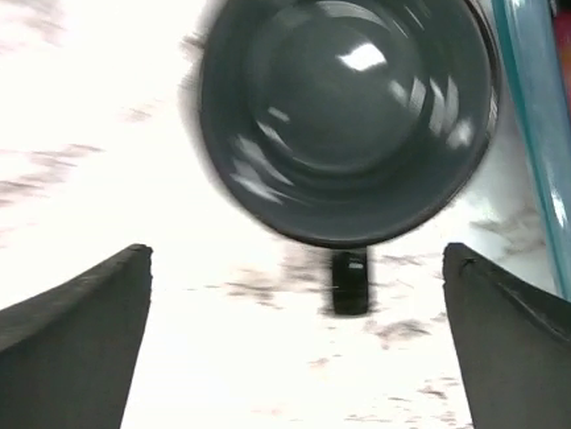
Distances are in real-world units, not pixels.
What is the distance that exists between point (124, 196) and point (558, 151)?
0.188 meters

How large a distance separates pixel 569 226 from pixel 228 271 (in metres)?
0.157

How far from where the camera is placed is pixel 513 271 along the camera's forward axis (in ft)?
0.813

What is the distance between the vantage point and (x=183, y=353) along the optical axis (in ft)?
0.892

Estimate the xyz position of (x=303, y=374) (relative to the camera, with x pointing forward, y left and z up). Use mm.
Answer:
(271, -10, -82)

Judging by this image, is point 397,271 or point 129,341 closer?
point 129,341

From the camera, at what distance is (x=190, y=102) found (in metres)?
0.237

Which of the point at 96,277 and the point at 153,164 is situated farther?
the point at 153,164

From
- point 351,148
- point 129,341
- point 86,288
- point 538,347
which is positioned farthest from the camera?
point 351,148

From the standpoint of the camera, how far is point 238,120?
0.172 m

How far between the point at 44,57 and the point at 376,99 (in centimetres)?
15.0

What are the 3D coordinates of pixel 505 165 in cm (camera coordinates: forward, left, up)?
(23.4, -10.3, 2.3)

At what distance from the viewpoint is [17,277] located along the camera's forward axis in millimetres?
267

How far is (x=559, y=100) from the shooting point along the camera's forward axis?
144mm

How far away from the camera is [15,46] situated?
0.772ft

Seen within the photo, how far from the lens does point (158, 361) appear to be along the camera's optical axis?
0.900ft

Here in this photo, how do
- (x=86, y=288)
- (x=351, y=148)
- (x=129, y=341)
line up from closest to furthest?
(x=86, y=288) → (x=129, y=341) → (x=351, y=148)

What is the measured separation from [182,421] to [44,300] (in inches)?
7.87

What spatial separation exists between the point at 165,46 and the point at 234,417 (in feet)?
0.625

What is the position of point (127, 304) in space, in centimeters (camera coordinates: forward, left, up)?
(13.1, 3.9, -2.2)

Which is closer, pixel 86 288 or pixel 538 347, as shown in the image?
pixel 538 347

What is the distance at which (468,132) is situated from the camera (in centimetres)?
14.8

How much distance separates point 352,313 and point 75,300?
0.097 meters
